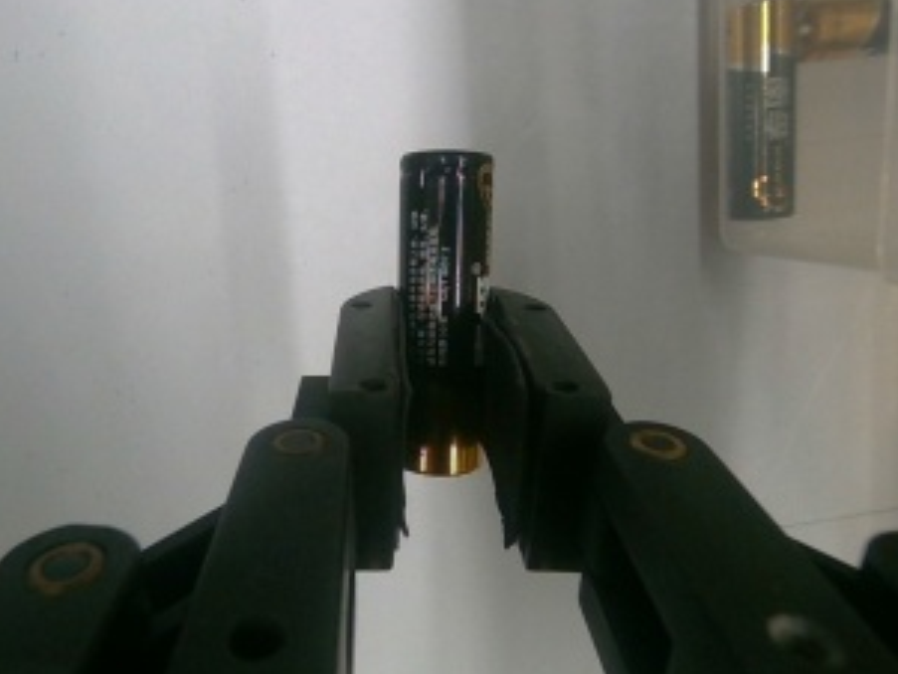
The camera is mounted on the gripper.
Input: the copper-and-black battery near x=446, y=177, width
Output: ~0.5 inches
Input: Determine the length of the copper-and-black battery near x=446, y=177.
Output: ~2.0 inches
Input: Say how far the black-and-gold battery near x=762, y=22 is from the copper-and-black battery near x=446, y=177.
Output: ~4.0 inches
